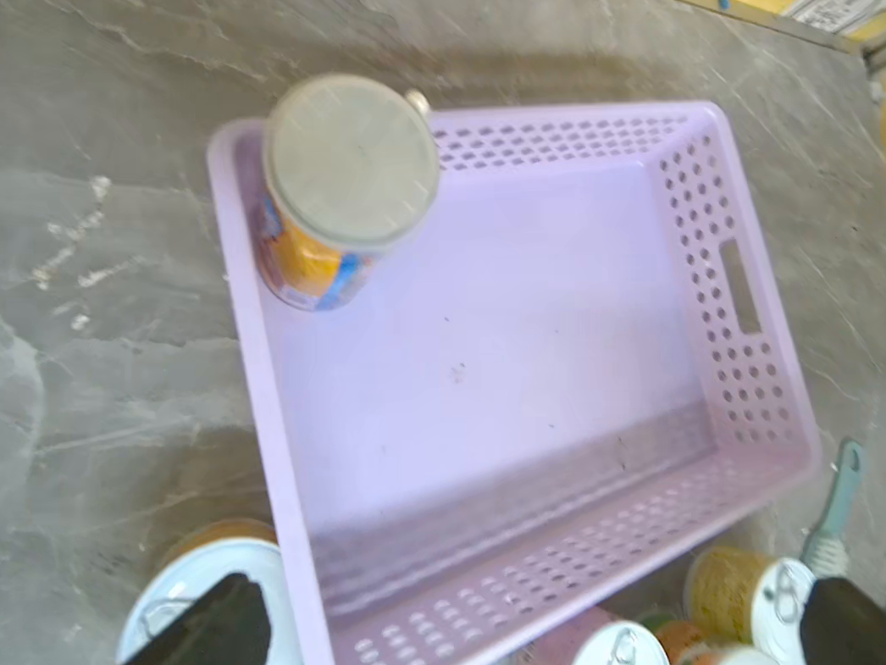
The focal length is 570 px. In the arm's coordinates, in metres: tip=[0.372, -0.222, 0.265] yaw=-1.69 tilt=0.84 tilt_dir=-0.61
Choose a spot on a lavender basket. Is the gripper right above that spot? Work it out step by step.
Lavender basket: at (500, 366)
Going straight down, the gripper lands at: (308, 490)
Offset right in the image ≈ 0.116 m
Offset up in the image ≈ 0.070 m
Image right, in the arm's axes = (cos(yaw), sin(yaw)) = (cos(-1.69), sin(-1.69)) = (-0.119, -0.993)
Image up, in the arm's axes = (-sin(yaw), cos(yaw)) = (0.993, -0.119)
Move = offset right × image right + offset up × image up = 0.116 × (-0.119, -0.993) + 0.070 × (0.993, -0.119) = (0.056, -0.124) m
New position = tip + move = (0.372, -0.222) + (0.056, -0.124) = (0.428, -0.346) m
Length of the move = √(0.056² + (-0.124)²) = 0.136 m
Lined up (within 0.02 m)? 0.136 ≥ 0.02, so no
